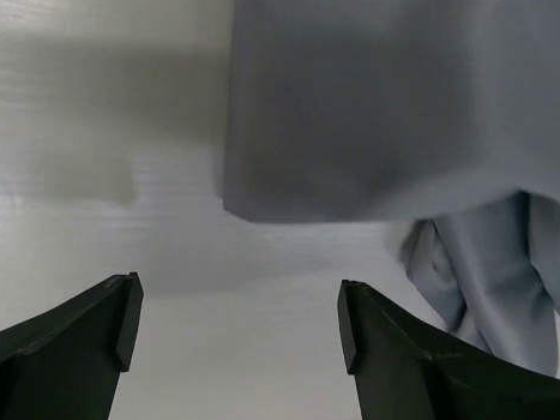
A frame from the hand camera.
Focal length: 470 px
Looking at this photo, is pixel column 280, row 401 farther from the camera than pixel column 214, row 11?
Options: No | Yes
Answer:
Yes
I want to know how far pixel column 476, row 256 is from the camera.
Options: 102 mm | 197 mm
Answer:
197 mm
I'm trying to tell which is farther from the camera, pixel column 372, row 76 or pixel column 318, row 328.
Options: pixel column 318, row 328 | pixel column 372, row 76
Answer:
pixel column 318, row 328
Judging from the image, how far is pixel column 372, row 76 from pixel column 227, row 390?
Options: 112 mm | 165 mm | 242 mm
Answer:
165 mm
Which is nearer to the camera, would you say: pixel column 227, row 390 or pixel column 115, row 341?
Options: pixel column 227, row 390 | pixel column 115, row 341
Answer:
pixel column 115, row 341
